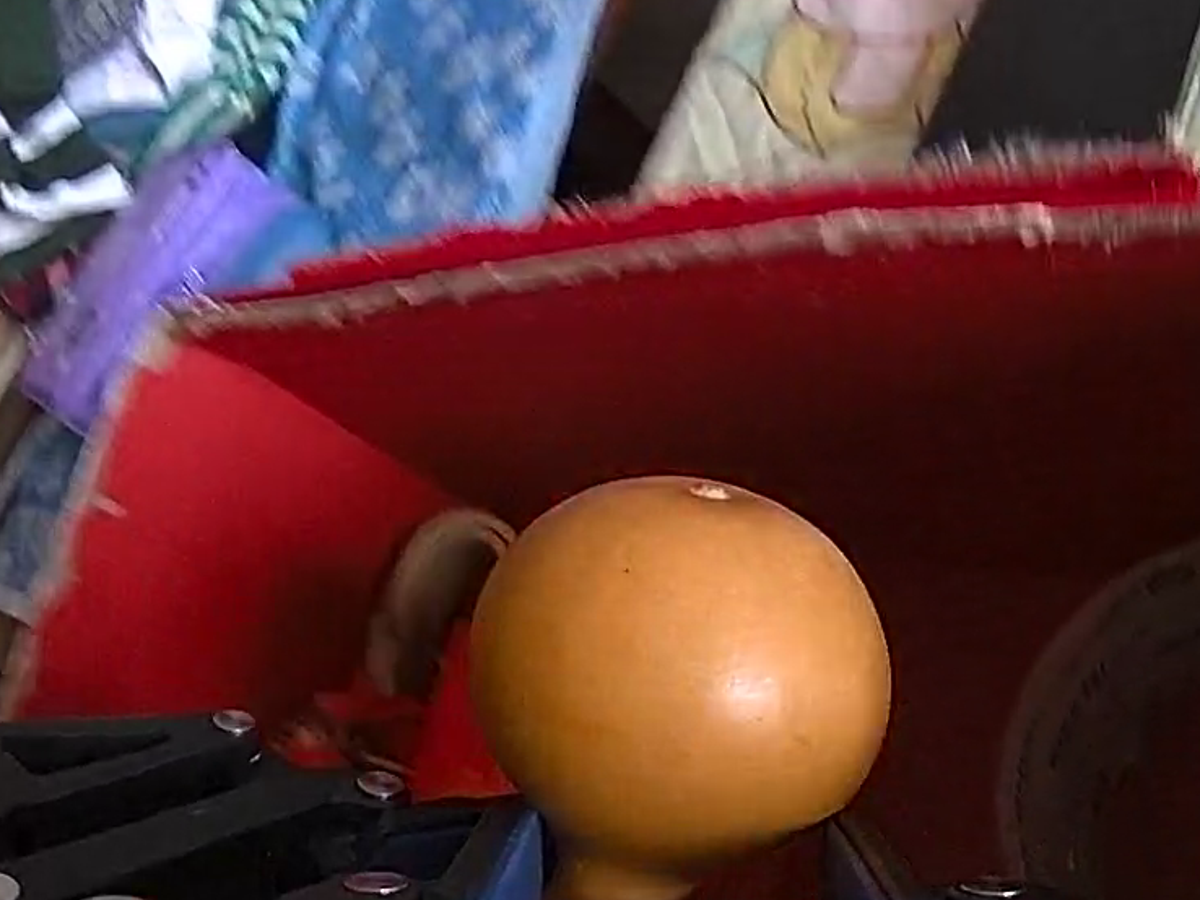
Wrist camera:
Q1. If a pointer landed on the brown gourd at (678,663) when it was meant for the black phone at (1086,30), which direction would correct it, left or right?
A1. Right

Q2. Would an on-camera flash light the black phone at (1086,30) less strongly than the brown gourd at (678,663)?
A2. Yes

Q3. If both were the same real size, which would look bigger in the photo: the brown gourd at (678,663) or the black phone at (1086,30)?
A3. The brown gourd

Q4. If a tool sweeps the brown gourd at (678,663) rightward in the camera image, does the brown gourd at (678,663) get closer to the black phone at (1086,30)?
A4. Yes

Q5. To drag a selection box from the center of the black phone at (1086,30) to the center of the brown gourd at (678,663) in top-origin pixel coordinates, would the y displacement be negative or positive?
A5. Positive

